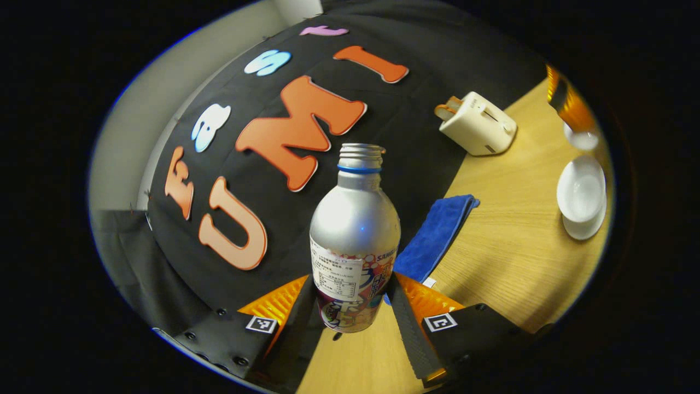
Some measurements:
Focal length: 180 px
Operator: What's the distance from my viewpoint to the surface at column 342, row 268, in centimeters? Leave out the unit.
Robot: 9.4
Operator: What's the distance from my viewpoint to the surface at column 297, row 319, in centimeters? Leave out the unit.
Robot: 7.7
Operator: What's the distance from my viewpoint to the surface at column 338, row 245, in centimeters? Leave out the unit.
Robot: 9.0
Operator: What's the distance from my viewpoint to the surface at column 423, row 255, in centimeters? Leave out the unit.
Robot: 36.9
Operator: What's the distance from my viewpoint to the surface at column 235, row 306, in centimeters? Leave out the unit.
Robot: 46.8
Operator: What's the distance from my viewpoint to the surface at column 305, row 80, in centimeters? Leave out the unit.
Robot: 49.2
